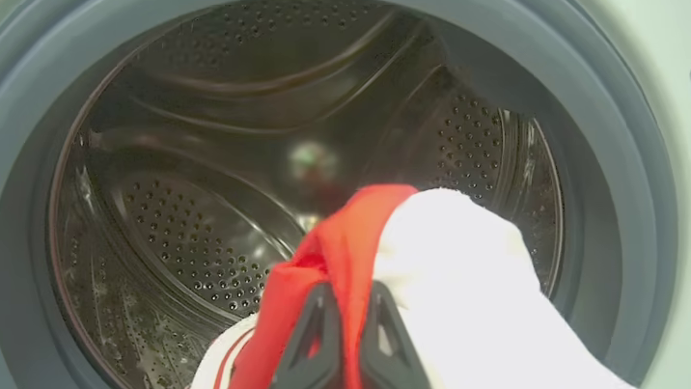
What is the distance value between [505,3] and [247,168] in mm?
403

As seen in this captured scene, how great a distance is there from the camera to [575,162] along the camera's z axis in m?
0.206

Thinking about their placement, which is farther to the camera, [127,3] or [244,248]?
[244,248]

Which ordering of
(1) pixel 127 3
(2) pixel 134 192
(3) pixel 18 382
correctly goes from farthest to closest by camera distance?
(2) pixel 134 192 → (3) pixel 18 382 → (1) pixel 127 3

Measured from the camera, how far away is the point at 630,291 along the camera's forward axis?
0.685 ft

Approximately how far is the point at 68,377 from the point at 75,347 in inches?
0.81

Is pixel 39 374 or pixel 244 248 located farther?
pixel 244 248

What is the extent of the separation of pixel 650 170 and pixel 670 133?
0.053ft

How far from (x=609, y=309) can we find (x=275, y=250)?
39.7 centimetres

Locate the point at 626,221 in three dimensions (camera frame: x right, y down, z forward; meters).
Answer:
(0.120, 0.012, 0.196)

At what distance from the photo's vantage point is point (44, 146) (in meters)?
0.187

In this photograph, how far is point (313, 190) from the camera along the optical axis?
21.06 inches

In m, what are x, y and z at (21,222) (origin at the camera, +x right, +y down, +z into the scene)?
(-0.139, 0.012, 0.197)

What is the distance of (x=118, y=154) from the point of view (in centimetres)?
48.6

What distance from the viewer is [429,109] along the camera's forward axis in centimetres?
48.2

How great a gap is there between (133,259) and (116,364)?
215mm

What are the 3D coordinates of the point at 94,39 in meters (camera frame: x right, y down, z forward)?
(-0.082, -0.050, 0.153)

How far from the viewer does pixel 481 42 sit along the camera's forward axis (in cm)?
17.4

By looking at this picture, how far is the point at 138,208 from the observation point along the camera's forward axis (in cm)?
50.6

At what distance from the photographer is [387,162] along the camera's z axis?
1.679ft

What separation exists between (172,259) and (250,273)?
0.091 meters

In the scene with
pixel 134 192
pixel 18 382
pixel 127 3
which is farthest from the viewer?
pixel 134 192

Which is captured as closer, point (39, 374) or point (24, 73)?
point (24, 73)
